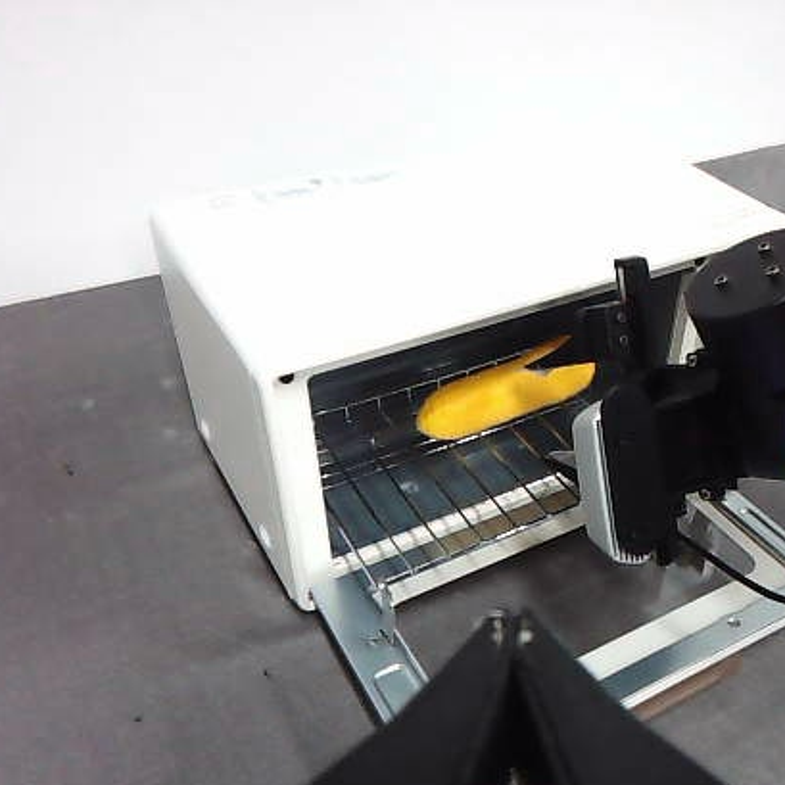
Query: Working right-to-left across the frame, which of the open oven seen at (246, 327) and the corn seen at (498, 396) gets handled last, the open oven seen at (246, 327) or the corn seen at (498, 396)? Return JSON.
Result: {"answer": "the open oven"}
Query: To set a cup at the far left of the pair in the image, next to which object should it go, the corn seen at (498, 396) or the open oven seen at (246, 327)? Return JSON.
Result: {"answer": "the open oven"}
